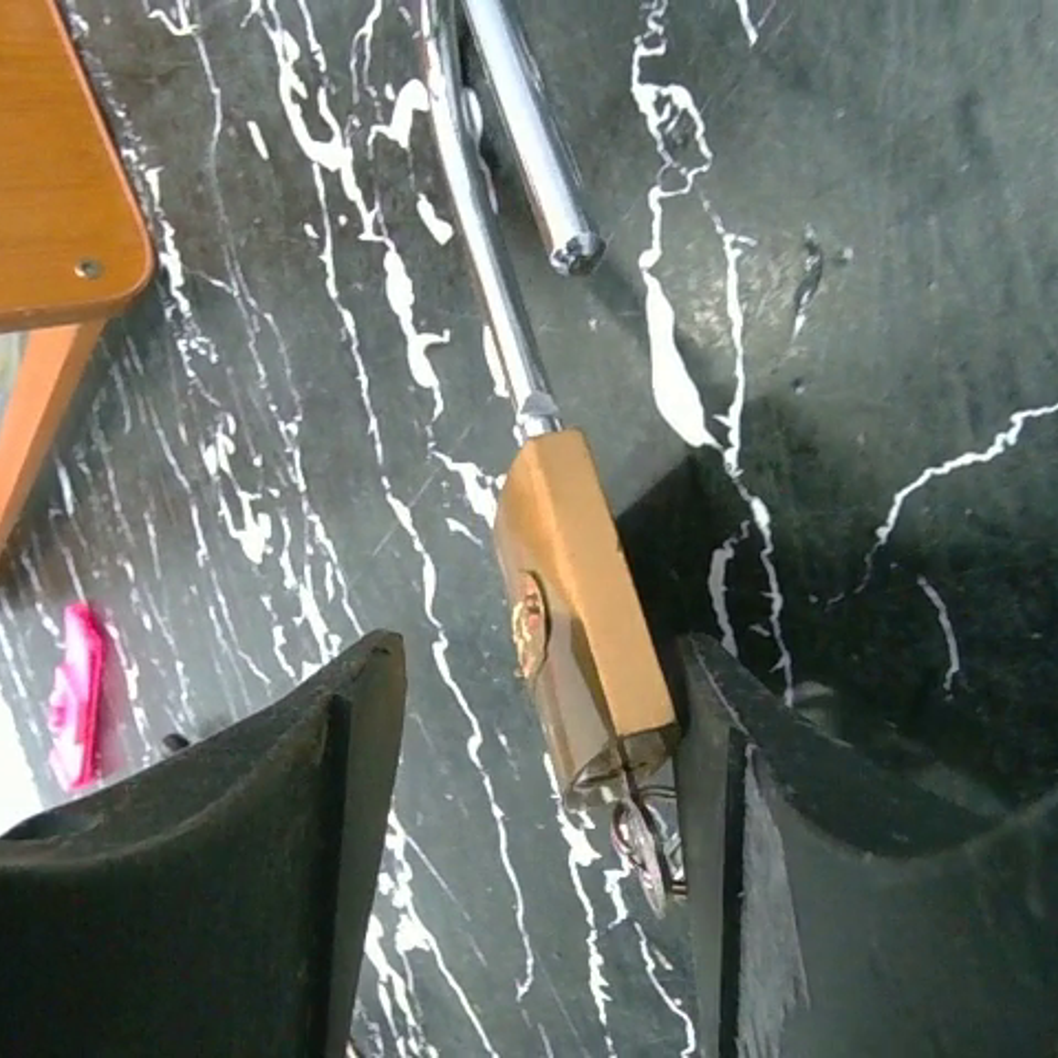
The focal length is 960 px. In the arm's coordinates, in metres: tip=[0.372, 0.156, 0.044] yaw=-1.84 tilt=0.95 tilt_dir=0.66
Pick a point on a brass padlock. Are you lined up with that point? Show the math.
Brass padlock: at (578, 622)
Spot straight below the gripper: (536, 650)
Error right in the picture ≈ 0.022 m
Error up in the picture ≈ 0.015 m
Picture right, in the arm's axes = (cos(yaw), sin(yaw)) = (cos(-1.84), sin(-1.84)) = (-0.266, -0.964)
Picture up, in the arm's axes = (-sin(yaw), cos(yaw)) = (0.964, -0.266)
Move = error right × picture right + error up × picture up = 0.022 × (-0.266, -0.964) + 0.015 × (0.964, -0.266) = (0.009, -0.025) m
Goal = tip + move = (0.372, 0.156) + (0.009, -0.025) = (0.381, 0.131) m
Distance to move = √(0.009² + (-0.025)²) = 0.027 m
Lined up (within 0.02 m)? 0.027 ≥ 0.02, so no
